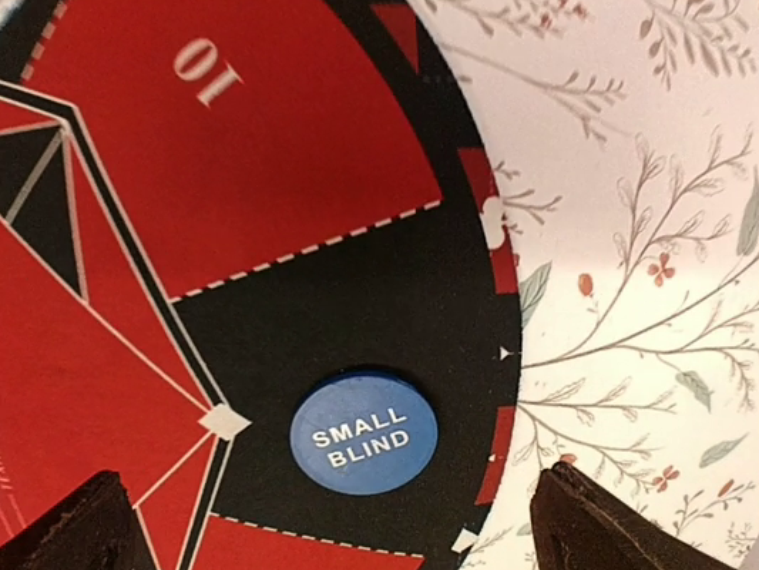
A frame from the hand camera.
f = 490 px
right of the claw: the blue button disc? Return a boolean.
Answer:
True
In this picture, how far from the camera is the blue button disc? Report lengths in mm. Roughly is fine. Digits only.
Answer:
150
